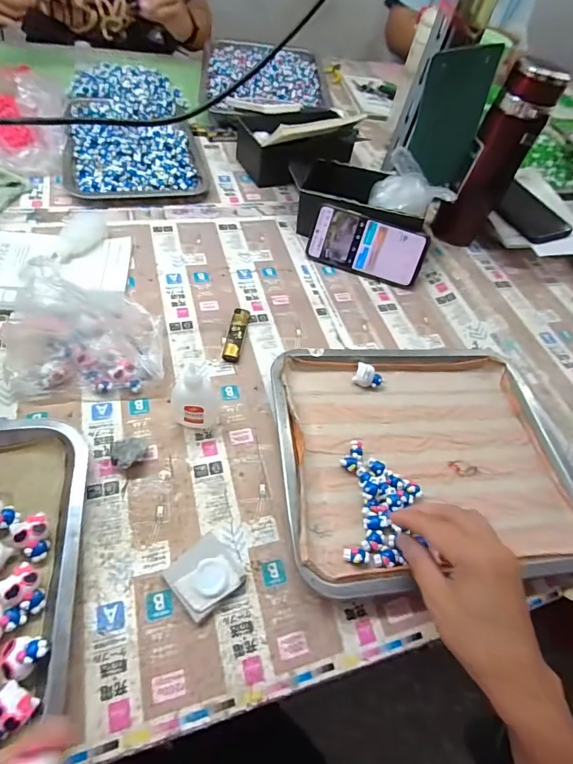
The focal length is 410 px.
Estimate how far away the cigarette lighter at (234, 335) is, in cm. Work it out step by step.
Edges: (243, 308), (228, 363)
True size across the line of sight ≈ 6.9 cm
Size in pixels = √((243 - 228)² + (363 - 308)²) = 57 px
Depth = focal length × true size / size in pixels = 410 × 6.9 / 57 = 49.6 cm
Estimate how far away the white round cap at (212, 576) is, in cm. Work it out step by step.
Edges: (212, 557), (212, 598)
True size across the line of sight ≈ 3.3 cm
Size in pixels = 598 - 557 = 41 px
Depth = focal length × true size / size in pixels = 410 × 3.3 / 41 = 33.0 cm
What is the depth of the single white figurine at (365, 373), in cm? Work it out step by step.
Edges: (354, 372), (383, 383)
True size across the line of sight ≈ 3.6 cm
Size in pixels = √((383 - 354)² + (383 - 372)²) = 31 px
Depth = focal length × true size / size in pixels = 410 × 3.6 / 31 = 47.6 cm
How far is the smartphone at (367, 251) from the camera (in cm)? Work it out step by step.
Edges: (312, 229), (422, 264)
True size across the line of sight ≈ 16.6 cm
Size in pixels = √((422 - 312)² + (264 - 229)²) = 115 px
Depth = focal length × true size / size in pixels = 410 × 16.6 / 115 = 59.2 cm
